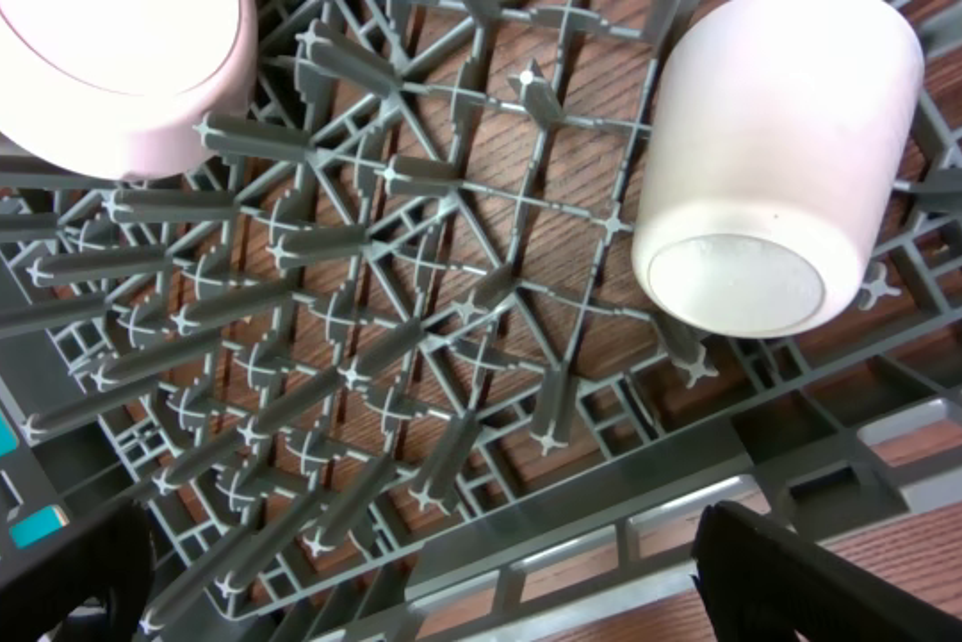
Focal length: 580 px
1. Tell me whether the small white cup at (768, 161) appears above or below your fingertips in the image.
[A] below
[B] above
[B] above
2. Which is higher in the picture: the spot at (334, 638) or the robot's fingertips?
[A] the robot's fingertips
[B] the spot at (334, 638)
[A] the robot's fingertips
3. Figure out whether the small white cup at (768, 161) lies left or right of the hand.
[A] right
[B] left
[A] right
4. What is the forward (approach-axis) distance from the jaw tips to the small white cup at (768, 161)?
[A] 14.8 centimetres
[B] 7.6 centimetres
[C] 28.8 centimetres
[B] 7.6 centimetres
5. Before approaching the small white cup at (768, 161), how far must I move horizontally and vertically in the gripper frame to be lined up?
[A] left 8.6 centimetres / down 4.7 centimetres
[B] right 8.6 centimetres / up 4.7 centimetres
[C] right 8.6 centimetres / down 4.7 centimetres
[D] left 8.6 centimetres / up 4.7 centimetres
[B] right 8.6 centimetres / up 4.7 centimetres
